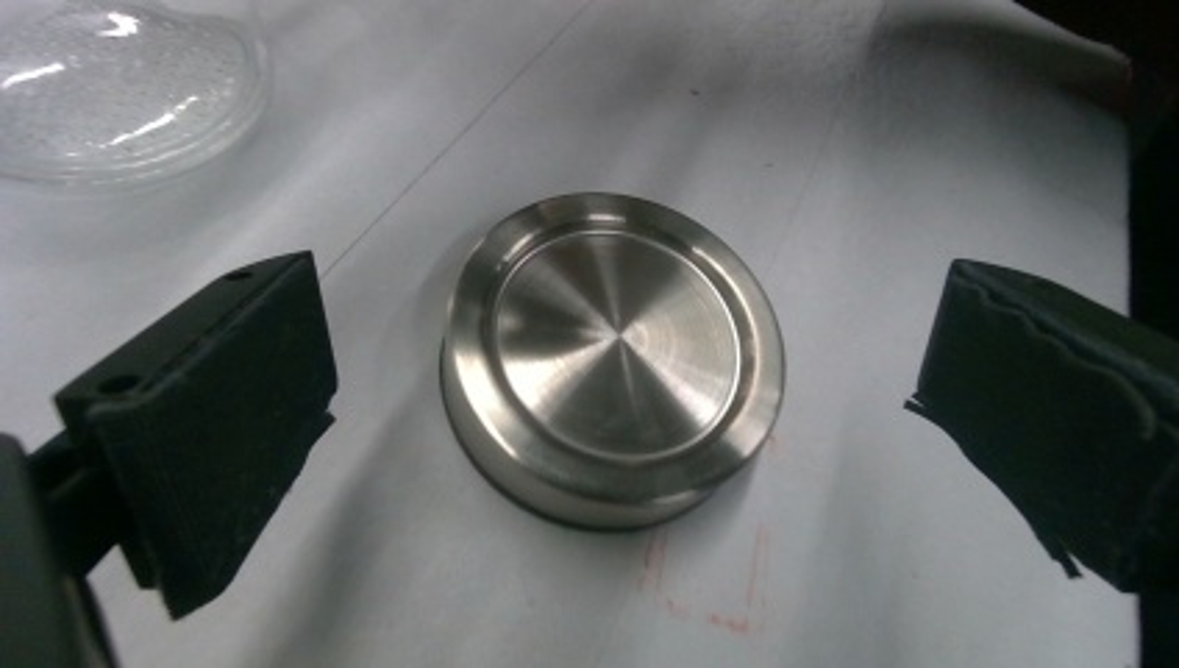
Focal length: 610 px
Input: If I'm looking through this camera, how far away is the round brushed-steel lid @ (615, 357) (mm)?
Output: 123 mm
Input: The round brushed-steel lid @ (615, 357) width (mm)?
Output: 71 mm
